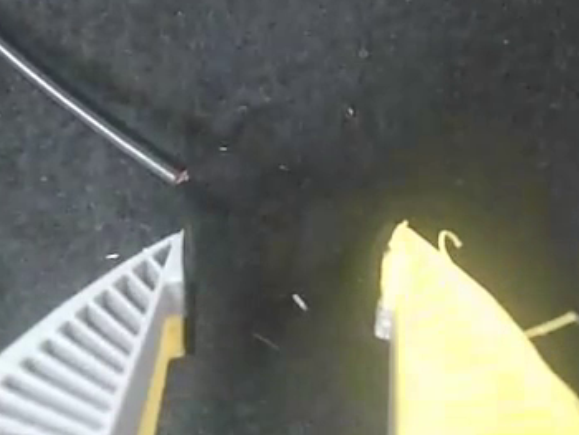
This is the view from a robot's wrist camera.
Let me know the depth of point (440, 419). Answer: Roughly 9.0 centimeters from the viewpoint.
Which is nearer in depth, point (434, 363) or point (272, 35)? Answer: point (434, 363)
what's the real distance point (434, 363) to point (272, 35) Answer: Looks like 7.0 centimeters.
